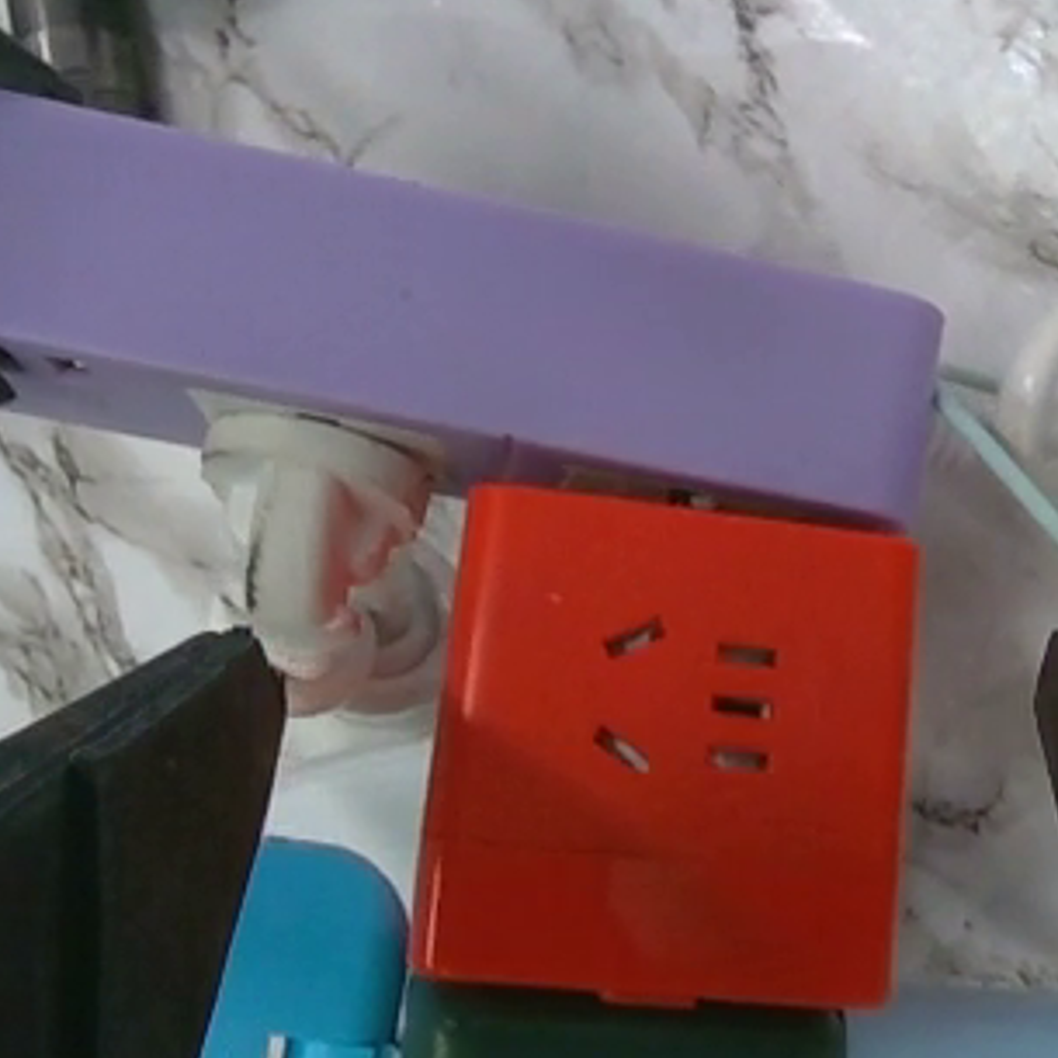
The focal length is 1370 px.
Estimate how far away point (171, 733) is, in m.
0.12
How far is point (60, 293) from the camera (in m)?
0.16
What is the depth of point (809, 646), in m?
0.17
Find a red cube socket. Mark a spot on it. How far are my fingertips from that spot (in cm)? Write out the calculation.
Where the fingertips would meet: pixel (657, 656), depth ≈ 14.9 cm
Red cube socket: pixel (678, 695), depth ≈ 16.4 cm
Forward = object depth - fingertip depth = 16.4 - 14.9 = 1.5 cm
Right of the fingertips ≈ 0.2 cm
Down from the fingertips ≈ 0.7 cm
Distance = √(forward² + right² + down²) = √(1.5² + 0.2² + 0.7²) = 1.7 cm
